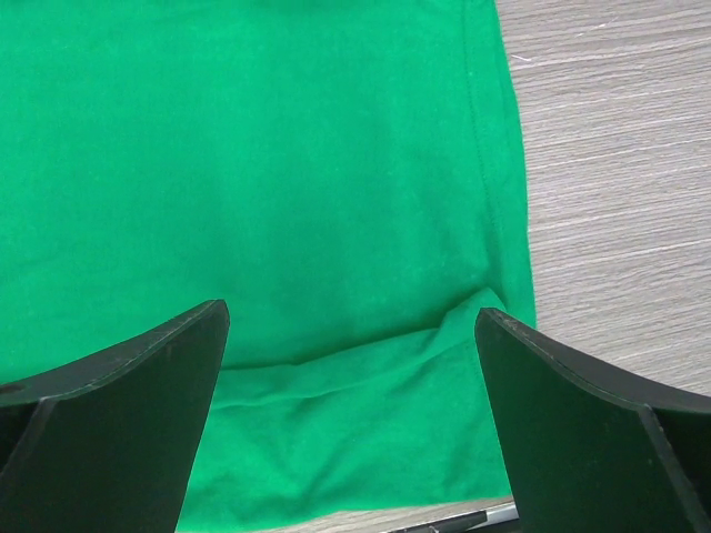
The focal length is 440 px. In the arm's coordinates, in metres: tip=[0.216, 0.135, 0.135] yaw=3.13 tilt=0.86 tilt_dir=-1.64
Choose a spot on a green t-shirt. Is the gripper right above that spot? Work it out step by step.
Green t-shirt: pixel (304, 161)
Spot straight below the gripper: (340, 292)
Offset right in the image ~ -0.022 m
Offset up in the image ~ 0.080 m
Image right, in the arm's axes = (cos(yaw), sin(yaw)) = (cos(3.13), sin(3.13)) = (-1.000, 0.012)
Image up, in the arm's axes = (-sin(yaw), cos(yaw)) = (-0.012, -1.000)
Move = offset right * image right + offset up * image up = -0.022 * (-1.000, 0.012) + 0.080 * (-0.012, -1.000) = (0.021, -0.080) m
New position = tip + move = (0.216, 0.135) + (0.021, -0.080) = (0.237, 0.055) m
Distance to move = sqrt(0.021**2 + (-0.080)**2) = 0.083 m
Lined up (within 0.02 m)? 0.083 >= 0.02, so no
